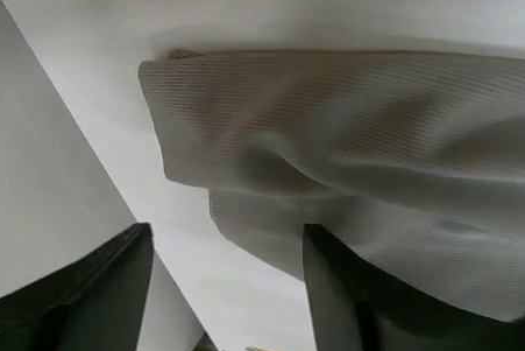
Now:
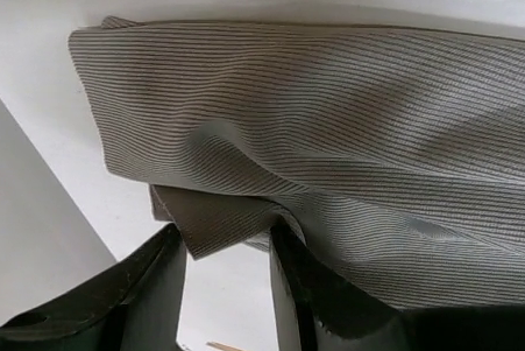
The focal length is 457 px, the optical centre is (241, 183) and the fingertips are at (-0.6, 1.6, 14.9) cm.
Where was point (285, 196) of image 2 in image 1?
[323, 196]
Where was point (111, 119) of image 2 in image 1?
[170, 134]
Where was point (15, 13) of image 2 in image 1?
[94, 43]
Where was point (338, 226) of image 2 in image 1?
[370, 226]
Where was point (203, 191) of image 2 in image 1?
[250, 194]
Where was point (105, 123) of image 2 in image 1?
[165, 137]
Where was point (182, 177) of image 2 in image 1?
[232, 183]
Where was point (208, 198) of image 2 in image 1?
[255, 201]
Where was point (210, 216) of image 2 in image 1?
[255, 216]
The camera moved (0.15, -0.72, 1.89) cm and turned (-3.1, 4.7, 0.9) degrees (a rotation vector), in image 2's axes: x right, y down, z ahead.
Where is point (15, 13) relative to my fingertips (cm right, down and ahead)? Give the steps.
Match in image 1: (94, 43)
Lens distortion: small
Corrected for the turn = (94, 43) rotated by (3.1, -4.7, -0.9) degrees = (46, 13)
Disparity in x = 46 - 15 = 31 px
Pixels from centre = 46 - 241 = -195 px
Depth = (focal length * move right - pixels from centre * move ahead) / disparity = (457 * 0.15 - (-195) * 1.89) / 31 = (68.55 - (-368.55)) / 31 = 437.1 / 31 = 14.1 cm
Right of the camera = (x - centre x) * depth / focal length = (15 - 241) * 14.1 / 457 = -7.0 cm
Down from the camera = (y - centre y) * depth / focal length = (13 - 183) * 14.1 / 457 = -5.2 cm
From the fingertips = (right, down, depth) - fingertips = (-7.0, -5.2, 14.1) - (-0.6, 1.6, 14.9) = (-6.4, -6.8, -0.8) cm
Between the fingers? no
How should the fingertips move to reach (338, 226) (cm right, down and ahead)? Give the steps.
Match in image 1: (370, 226)
Lens distortion: small
Corrected for the turn = (370, 226) rotated by (3.1, -4.7, -0.9) degrees = (330, 199)
Disparity in y = 199 - 226 = -27 px
Pixels from centre = 199 - 183 = 16 px
Depth = (focal length * move down - pixels from centre * move ahead) / disparity = (457 * (-0.72) - 16 * 1.89) / (-27) = (-329.04 - 30.24) / (-27) = -359.28 / (-27) = 13.3 cm
Right of the camera = (x - centre x) * depth / focal length = (338 - 241) * 13.3 / 457 = 2.8 cm
Down from the camera = (y - centre y) * depth / focal length = (226 - 183) * 13.3 / 457 = 1.3 cm
From the fingertips = (right, down, depth) - fingertips = (2.8, 1.3, 13.3) - (-0.6, 1.6, 14.9) = (3.4, -0.3, -1.6) cm
Between the fingers? maybe
